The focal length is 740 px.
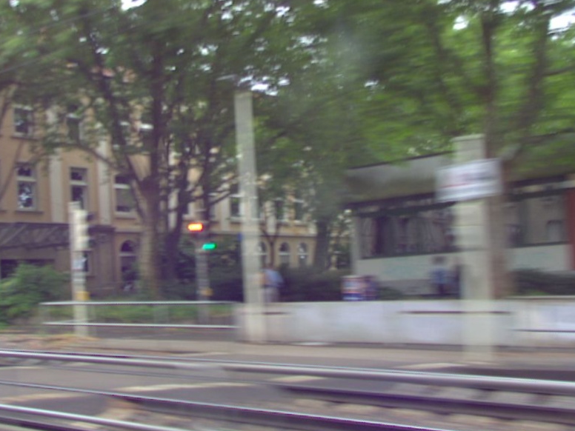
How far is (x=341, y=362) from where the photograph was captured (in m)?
13.9

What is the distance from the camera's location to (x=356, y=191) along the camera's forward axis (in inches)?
1142

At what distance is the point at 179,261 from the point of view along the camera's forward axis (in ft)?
150

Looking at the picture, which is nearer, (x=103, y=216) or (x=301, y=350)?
(x=301, y=350)

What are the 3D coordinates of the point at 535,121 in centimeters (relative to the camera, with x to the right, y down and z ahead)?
(578, -213, 1905)

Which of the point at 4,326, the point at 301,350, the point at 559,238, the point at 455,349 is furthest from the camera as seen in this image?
the point at 559,238

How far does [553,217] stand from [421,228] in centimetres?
855

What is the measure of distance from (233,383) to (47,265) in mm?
33280

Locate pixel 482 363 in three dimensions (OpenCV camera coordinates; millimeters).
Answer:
(3453, 2616, 13860)

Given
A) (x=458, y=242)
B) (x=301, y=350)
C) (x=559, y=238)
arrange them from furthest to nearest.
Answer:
1. (x=458, y=242)
2. (x=559, y=238)
3. (x=301, y=350)

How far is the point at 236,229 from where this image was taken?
5650 cm

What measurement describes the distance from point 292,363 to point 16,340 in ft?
45.4

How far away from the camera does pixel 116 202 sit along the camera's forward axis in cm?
4714

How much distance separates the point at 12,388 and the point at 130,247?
42466 mm

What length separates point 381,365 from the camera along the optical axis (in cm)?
1332

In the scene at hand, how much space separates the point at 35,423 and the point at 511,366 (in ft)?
25.0

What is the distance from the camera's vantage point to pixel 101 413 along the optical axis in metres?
9.12

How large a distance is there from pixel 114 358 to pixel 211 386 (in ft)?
18.9

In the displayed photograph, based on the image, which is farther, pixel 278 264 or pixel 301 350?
pixel 278 264

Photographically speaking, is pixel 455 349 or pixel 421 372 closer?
pixel 421 372

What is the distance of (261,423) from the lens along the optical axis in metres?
9.08

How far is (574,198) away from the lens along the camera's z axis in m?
25.3

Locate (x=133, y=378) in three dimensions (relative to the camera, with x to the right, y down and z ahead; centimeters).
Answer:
(-276, 283, 1281)
